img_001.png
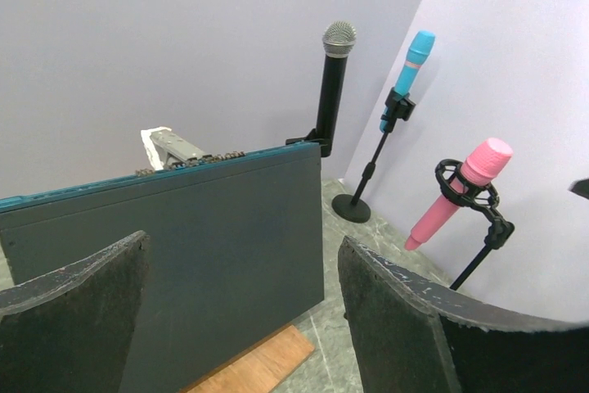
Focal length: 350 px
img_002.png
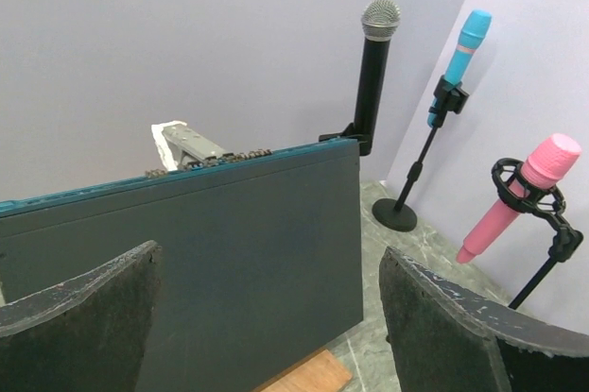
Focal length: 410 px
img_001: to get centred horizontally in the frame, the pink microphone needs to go left.
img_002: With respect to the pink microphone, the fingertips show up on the left side of the frame.
